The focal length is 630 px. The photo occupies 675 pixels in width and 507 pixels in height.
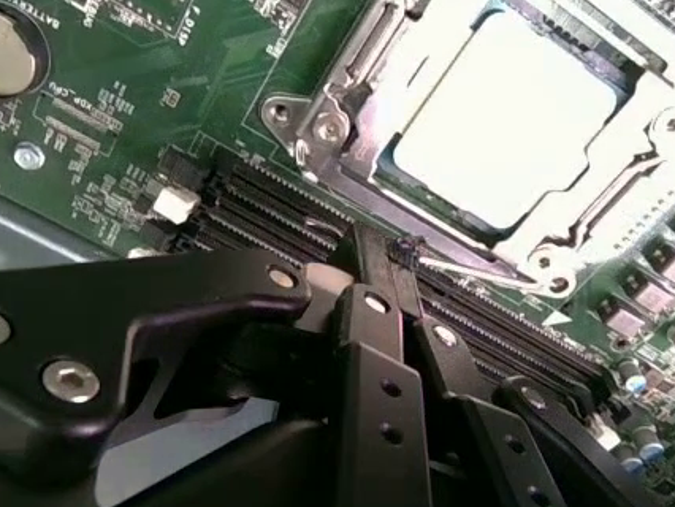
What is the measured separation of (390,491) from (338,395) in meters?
0.02

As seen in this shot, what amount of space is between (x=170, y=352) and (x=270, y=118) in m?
0.09

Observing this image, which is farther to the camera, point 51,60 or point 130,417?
point 51,60

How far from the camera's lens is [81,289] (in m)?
0.08

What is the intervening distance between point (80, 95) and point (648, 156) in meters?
0.15

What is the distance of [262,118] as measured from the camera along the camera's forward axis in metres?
0.16

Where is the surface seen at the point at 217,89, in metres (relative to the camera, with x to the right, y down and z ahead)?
(-0.030, -0.041, 0.160)

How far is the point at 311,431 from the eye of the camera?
0.09m

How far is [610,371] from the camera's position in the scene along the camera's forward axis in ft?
0.66

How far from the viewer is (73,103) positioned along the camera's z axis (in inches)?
6.41

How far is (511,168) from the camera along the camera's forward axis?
160 millimetres

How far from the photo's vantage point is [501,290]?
187 millimetres

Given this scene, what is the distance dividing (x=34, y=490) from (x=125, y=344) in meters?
0.02

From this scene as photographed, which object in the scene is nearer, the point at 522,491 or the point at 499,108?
the point at 522,491

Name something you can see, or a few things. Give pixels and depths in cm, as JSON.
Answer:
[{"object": "cpu cover", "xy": [542, 260], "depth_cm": 17.7}, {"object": "thin locking lever", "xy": [480, 271], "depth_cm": 18.2}]

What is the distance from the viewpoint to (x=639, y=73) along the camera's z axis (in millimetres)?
150

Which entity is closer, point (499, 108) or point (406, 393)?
point (406, 393)

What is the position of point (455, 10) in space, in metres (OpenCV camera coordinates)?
(0.026, -0.054, 0.143)
